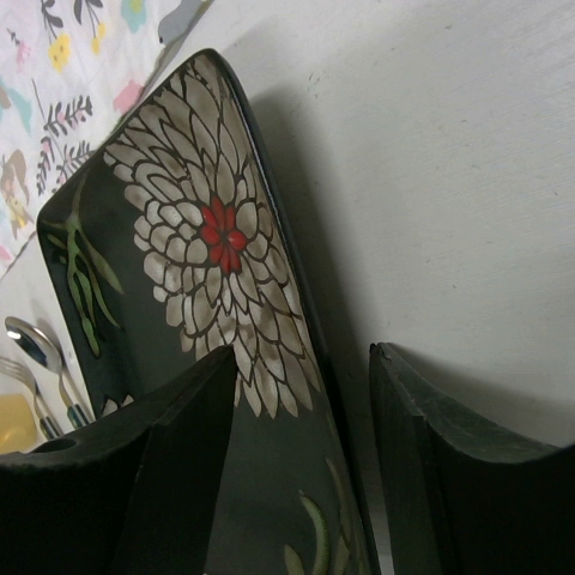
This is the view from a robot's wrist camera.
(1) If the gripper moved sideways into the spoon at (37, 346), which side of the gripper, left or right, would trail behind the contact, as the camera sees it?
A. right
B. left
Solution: A. right
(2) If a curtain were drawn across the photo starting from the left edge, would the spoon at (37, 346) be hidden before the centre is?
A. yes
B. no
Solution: A. yes
